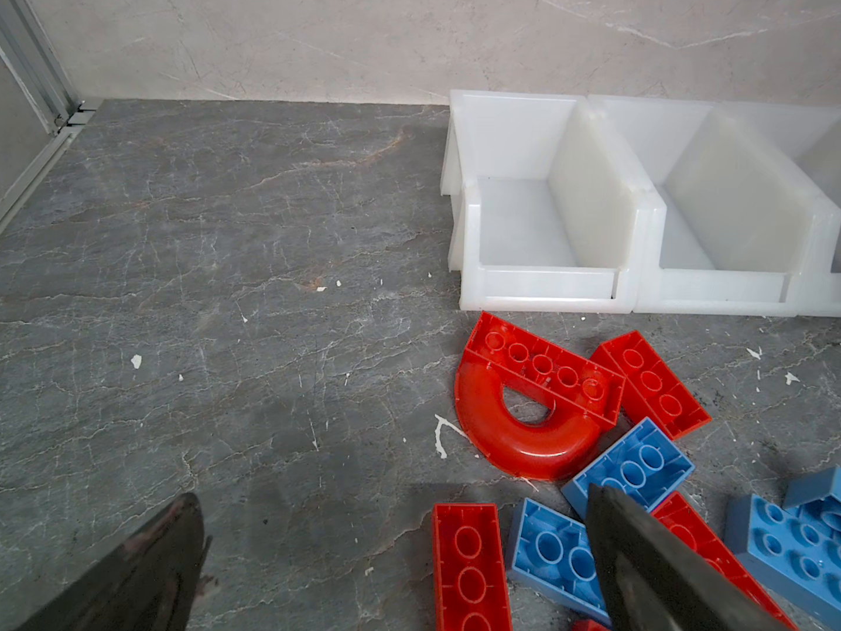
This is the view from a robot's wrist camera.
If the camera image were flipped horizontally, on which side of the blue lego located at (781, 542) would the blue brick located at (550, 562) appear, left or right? Right.
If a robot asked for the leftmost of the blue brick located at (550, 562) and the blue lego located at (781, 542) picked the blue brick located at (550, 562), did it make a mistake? No.
